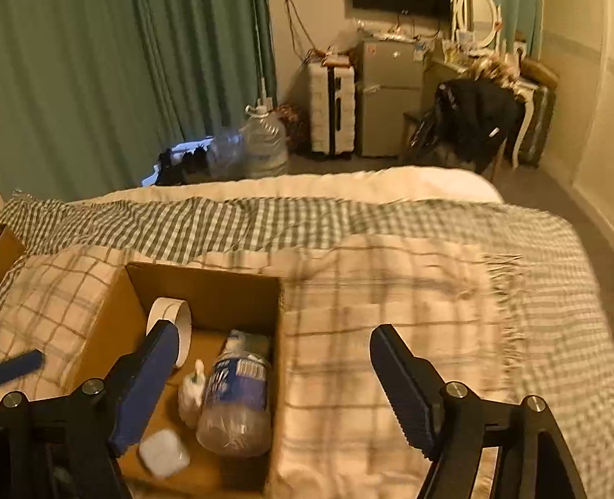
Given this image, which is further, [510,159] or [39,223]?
[510,159]

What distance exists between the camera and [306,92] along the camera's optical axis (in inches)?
79.13

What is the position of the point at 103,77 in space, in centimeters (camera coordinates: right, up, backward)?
(-110.1, 96.2, -121.9)

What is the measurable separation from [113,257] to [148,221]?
0.325 ft

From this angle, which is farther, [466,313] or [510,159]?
[510,159]

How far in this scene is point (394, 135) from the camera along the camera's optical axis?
1866mm

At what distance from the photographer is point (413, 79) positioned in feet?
5.364

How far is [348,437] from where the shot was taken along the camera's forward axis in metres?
0.275

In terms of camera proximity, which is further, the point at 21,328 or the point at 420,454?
the point at 21,328

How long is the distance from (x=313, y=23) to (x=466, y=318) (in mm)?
2068

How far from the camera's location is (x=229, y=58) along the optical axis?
5.987ft

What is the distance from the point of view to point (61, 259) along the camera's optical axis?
40.0 cm

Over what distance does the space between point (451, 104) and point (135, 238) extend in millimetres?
1235

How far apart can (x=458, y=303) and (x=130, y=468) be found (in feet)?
1.420

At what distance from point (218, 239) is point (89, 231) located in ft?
0.883

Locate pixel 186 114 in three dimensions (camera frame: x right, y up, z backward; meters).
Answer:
(-0.915, 1.046, -2.071)

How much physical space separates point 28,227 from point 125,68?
58.01 inches

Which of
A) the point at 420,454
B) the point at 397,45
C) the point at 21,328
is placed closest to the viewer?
the point at 420,454

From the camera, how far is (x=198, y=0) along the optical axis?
1479 millimetres

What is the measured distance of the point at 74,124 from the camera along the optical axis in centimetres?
103.5

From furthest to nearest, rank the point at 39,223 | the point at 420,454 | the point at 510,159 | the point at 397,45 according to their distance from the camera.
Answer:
the point at 510,159 → the point at 397,45 → the point at 39,223 → the point at 420,454

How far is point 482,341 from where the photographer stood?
329mm

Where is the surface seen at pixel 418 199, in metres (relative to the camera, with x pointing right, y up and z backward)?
(0.250, 0.111, -0.650)
